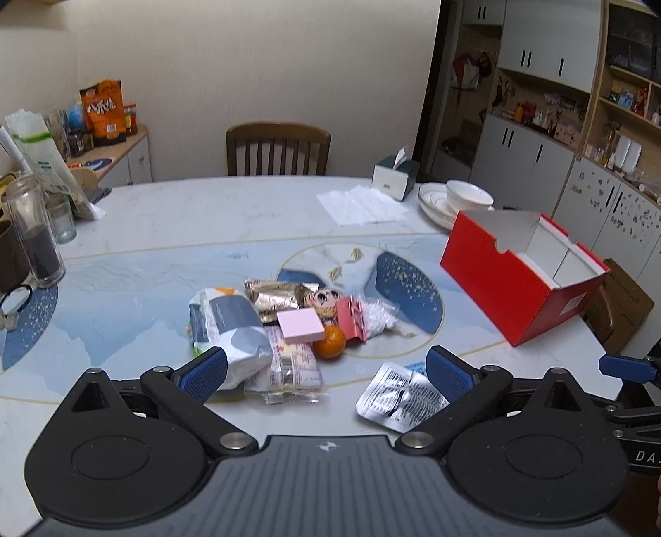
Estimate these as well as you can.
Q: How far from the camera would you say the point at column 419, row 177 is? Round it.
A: 3.2 meters
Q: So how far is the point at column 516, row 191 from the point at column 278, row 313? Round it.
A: 2.5 meters
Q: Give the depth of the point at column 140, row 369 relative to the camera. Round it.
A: 0.3 meters
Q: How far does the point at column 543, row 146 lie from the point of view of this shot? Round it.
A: 1.8 meters
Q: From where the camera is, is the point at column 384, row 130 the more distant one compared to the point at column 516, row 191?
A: No
